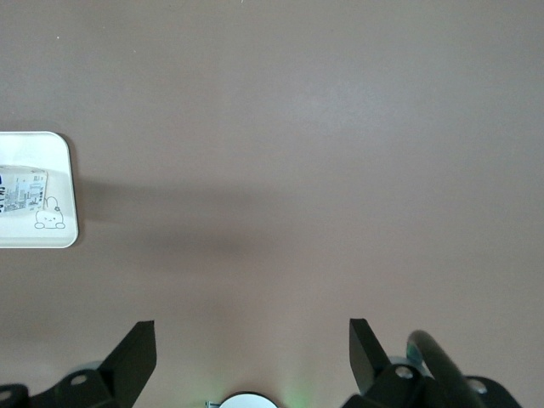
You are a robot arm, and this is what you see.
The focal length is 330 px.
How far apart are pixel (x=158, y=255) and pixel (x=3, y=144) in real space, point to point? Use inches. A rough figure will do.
14 in
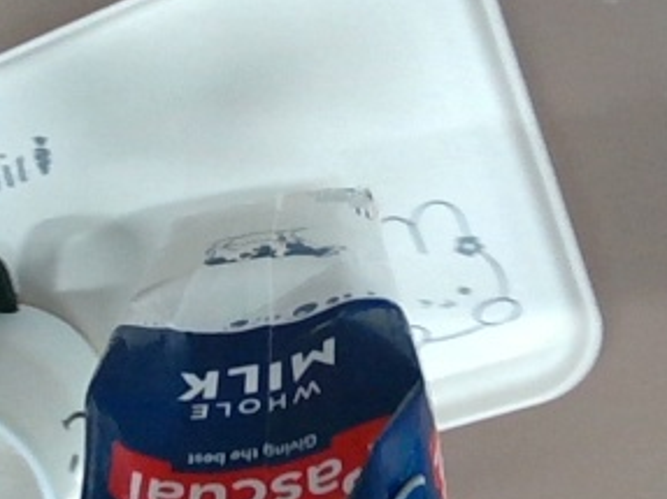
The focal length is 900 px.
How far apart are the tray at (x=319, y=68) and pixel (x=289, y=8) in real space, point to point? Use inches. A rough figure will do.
1 in
